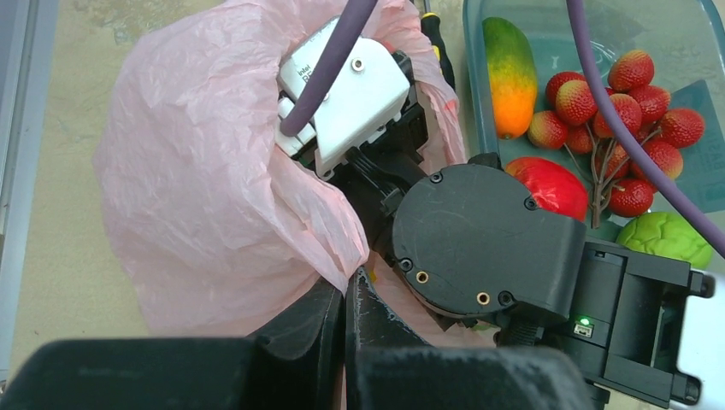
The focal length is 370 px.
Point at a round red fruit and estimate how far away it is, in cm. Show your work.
Location: (556, 184)
Opposite edges: (508, 165), (588, 205)
Apparent size = √((588 - 508)² + (205 - 165)²) = 89 px
Actual size ≈ 7.3 cm
Distance from the camera = focal length × actual size / apparent size = 370 × 7.3 / 89 = 30.3 cm
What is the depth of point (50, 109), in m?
0.321
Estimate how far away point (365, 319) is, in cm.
8.7
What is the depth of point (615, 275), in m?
0.145
